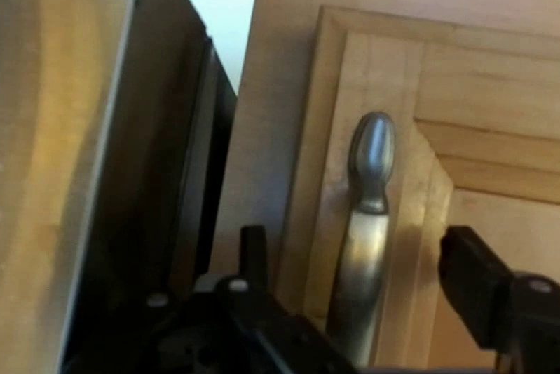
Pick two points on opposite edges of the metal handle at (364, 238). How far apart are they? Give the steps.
True size ≈ 1.2 cm
Opposite edges: (344, 236), (386, 242)
Apparent size = sqrt((386 - 344)^2 + (242 - 236)^2) = 42 px
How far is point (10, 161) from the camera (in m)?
0.10
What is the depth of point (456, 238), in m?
0.16
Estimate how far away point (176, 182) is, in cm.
14.6
